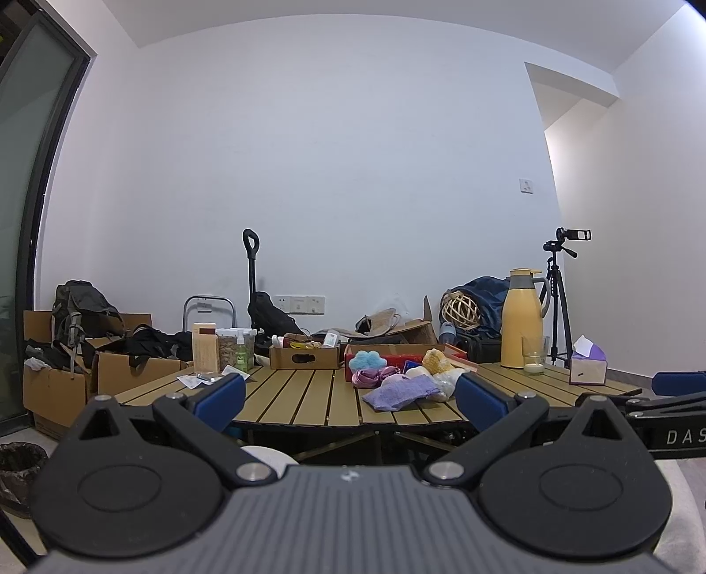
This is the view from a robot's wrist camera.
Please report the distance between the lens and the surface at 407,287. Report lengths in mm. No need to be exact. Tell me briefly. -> 1642 mm from the camera.
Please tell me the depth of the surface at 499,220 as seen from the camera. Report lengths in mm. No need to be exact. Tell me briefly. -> Roughly 1667 mm.
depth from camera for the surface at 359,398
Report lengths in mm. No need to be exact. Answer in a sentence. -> The depth is 674 mm.
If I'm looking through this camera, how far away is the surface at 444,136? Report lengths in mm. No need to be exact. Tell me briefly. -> Close to 1687 mm.
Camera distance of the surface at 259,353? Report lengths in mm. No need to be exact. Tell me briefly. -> Looks like 1174 mm.
